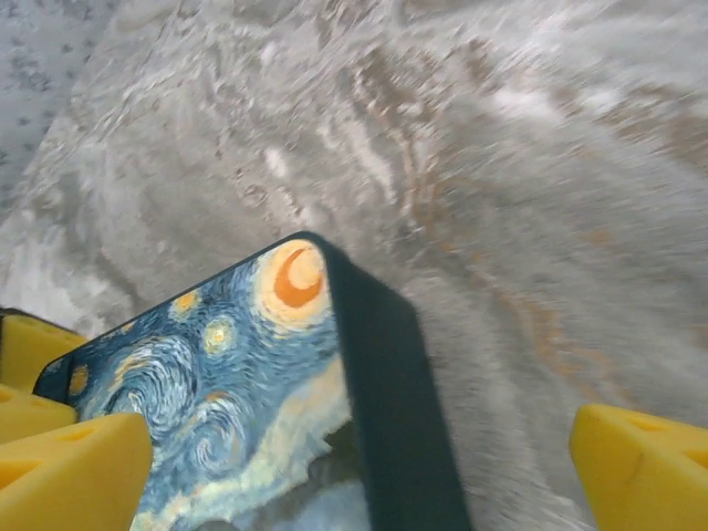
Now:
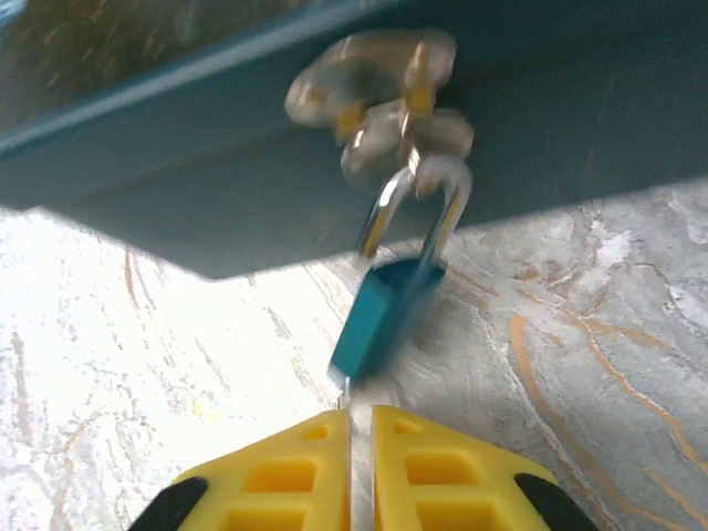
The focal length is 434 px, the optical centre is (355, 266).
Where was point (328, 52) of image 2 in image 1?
out of view
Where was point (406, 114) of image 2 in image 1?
out of view
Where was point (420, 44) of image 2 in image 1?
out of view
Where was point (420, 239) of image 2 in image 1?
out of view
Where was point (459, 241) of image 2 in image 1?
out of view
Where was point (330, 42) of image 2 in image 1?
out of view
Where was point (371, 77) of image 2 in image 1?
out of view
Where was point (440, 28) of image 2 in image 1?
out of view
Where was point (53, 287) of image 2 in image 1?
out of view
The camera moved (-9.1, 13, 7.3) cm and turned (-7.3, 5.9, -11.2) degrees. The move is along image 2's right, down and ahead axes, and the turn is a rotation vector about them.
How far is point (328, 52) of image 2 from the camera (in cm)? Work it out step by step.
Same point in image 1: out of view, so can't triangulate
Estimated depth: about 5.1 cm
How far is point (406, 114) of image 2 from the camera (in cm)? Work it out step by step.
Same point in image 1: out of view, so can't triangulate
Estimated depth: about 5.9 cm
